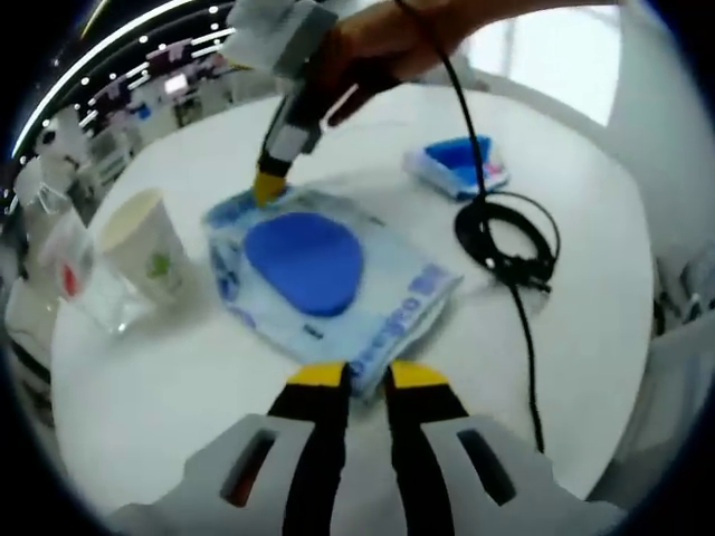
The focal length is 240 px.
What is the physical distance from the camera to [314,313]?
142 millimetres

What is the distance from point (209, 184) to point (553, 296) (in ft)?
1.375

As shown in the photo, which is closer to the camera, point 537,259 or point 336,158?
point 537,259

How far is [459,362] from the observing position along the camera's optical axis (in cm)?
12.8

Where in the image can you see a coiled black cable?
(508, 241)

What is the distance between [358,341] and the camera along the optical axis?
130 millimetres

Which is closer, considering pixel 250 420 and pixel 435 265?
pixel 250 420

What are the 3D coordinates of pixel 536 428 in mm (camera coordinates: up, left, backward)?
(-103, -107, -91)

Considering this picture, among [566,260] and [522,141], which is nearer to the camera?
[566,260]

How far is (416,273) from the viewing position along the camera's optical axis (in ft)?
0.530

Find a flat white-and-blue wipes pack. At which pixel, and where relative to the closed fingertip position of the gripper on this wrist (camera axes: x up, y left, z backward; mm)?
[324,268], offset (47, 26, -37)

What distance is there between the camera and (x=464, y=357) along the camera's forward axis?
5.10 inches

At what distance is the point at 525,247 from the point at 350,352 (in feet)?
0.621

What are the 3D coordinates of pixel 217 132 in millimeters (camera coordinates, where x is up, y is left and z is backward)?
(334, 379, -452)

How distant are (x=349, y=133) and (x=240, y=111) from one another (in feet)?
1.790

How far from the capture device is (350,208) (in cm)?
20.8

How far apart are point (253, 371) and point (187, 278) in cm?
11.0

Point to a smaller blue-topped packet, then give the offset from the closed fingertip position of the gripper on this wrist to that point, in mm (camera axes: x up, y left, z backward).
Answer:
(458, 165), offset (171, -118, -138)

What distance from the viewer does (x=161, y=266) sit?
4.71 inches

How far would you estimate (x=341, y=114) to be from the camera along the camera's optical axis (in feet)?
0.593
